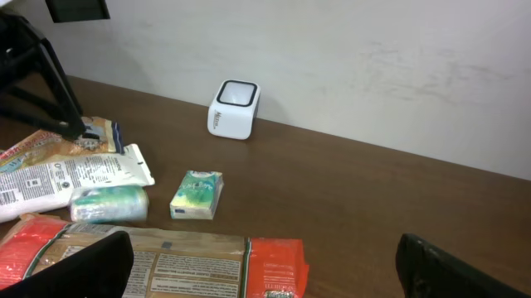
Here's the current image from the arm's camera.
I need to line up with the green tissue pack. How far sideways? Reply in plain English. Just about 8.4 cm to the left.
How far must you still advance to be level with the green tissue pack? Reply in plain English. 20.6 cm.
